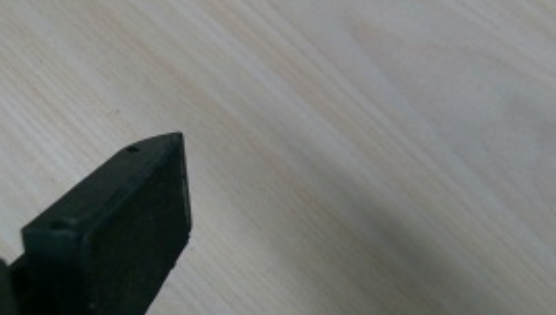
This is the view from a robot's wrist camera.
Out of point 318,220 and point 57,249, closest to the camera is point 57,249.
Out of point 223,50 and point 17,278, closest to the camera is point 17,278.
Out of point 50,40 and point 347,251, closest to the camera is point 347,251.
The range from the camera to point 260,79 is 15.7 cm.
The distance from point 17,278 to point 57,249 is 0.9 cm.
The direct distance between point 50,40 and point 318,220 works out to 11.6 cm.
